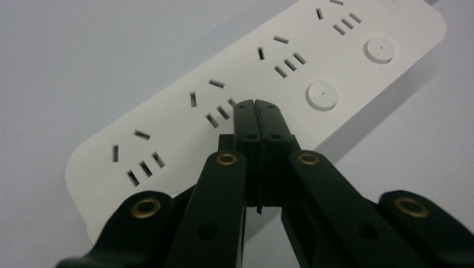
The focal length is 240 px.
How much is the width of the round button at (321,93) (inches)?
0.6
